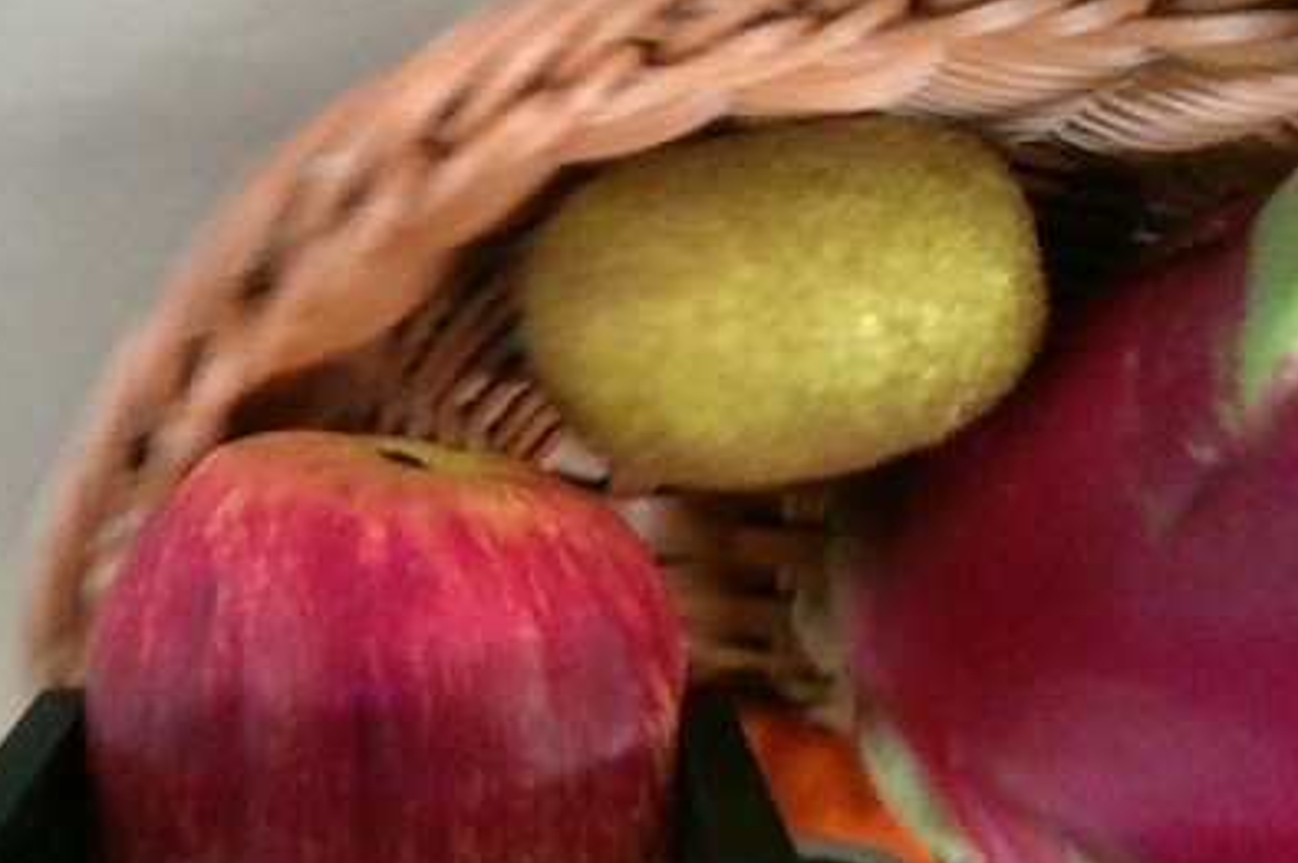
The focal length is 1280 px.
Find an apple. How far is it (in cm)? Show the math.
Position in the image: (393, 663)
Edges: (87, 746), (673, 746)
Span in the image = 673 - 87 = 586 px
Real span ≈ 6.4 cm
Distance from the camera = focal length · real span / span in the image = 1280 · 6.4 / 586 = 14.0 cm
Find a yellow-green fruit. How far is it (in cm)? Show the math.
Position in the image: (789, 301)
Edges: (533, 345), (1040, 261)
Span in the image = √((1040 - 533)² + (345 - 261)²) = 514 px
Real span ≈ 6.1 cm
Distance from the camera = focal length · real span / span in the image = 1280 · 6.1 / 514 = 15.2 cm
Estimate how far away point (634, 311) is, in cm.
15.1
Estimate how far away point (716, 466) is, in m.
0.15
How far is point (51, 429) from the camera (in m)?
0.24
